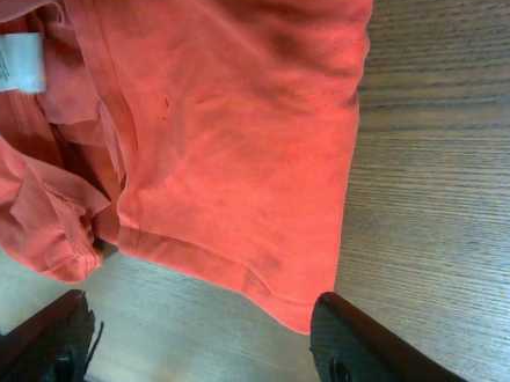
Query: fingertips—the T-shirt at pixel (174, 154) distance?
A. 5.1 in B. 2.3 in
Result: A
